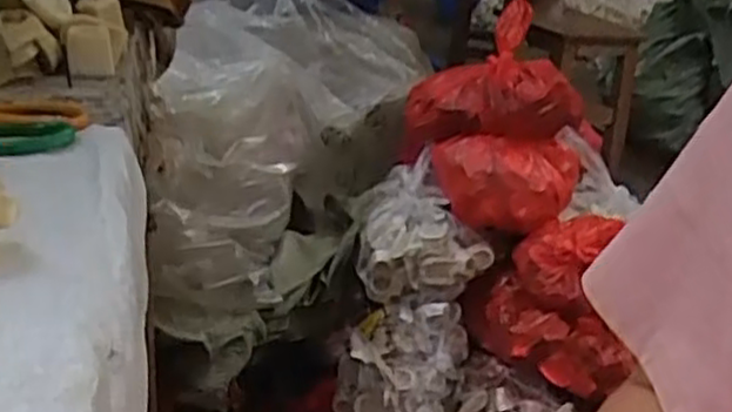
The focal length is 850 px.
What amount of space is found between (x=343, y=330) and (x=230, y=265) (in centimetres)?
25.6

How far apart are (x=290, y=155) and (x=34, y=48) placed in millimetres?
593

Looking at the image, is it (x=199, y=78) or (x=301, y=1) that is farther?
(x=301, y=1)

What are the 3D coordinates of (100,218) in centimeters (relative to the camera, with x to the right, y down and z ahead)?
(-16.5, 0.8, 52.8)

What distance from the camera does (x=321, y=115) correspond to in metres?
1.387

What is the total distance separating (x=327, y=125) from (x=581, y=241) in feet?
1.451

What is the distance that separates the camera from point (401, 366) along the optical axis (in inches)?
48.92

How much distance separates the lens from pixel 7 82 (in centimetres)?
73.3

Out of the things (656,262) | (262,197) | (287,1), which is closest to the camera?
(656,262)

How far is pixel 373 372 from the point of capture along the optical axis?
1.233 meters

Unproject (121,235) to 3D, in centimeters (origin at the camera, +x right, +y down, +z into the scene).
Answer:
(-14.9, 1.8, 51.8)

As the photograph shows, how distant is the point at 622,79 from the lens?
2474mm

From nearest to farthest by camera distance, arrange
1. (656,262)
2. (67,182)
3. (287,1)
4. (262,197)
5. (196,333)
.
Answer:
(656,262), (67,182), (196,333), (262,197), (287,1)

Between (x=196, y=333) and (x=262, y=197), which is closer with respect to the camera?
(x=196, y=333)

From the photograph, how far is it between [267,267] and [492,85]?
0.460 m

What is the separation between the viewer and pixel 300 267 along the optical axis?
4.220 feet

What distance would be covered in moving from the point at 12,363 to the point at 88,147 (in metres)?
0.256

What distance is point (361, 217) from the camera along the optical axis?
138.8cm

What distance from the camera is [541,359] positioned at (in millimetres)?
1217

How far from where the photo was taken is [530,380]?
4.062ft

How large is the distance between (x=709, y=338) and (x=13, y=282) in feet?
1.127

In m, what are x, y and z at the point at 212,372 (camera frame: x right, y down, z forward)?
(-0.210, 0.227, 1.164)

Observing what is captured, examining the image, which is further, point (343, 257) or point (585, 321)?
point (343, 257)
